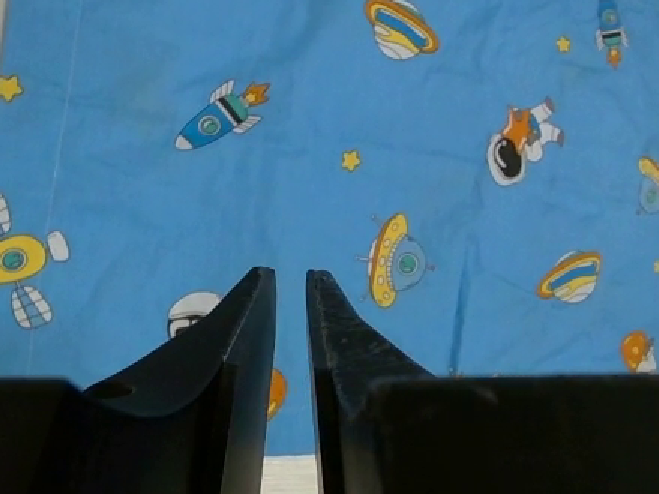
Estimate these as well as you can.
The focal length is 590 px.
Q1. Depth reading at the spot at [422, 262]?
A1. roughly 373 millimeters

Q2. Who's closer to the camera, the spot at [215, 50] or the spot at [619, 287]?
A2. the spot at [215, 50]

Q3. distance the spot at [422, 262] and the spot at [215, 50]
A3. roughly 178 millimeters

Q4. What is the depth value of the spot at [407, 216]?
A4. roughly 366 millimeters

